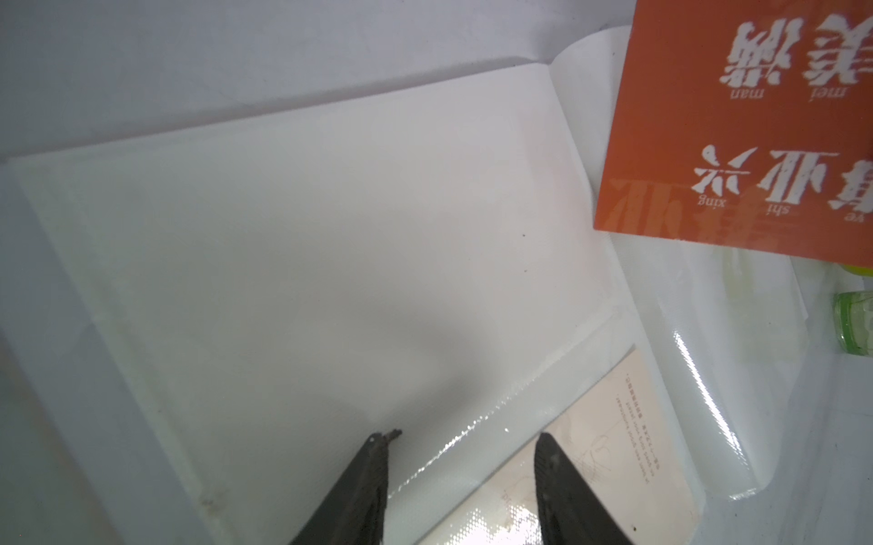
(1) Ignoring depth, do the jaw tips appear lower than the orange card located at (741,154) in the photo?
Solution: yes
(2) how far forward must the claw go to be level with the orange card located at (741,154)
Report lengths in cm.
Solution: 6.7 cm
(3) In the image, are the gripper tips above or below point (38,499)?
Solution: above
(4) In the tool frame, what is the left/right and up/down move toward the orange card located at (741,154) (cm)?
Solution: 11.6 cm right / 7.3 cm up
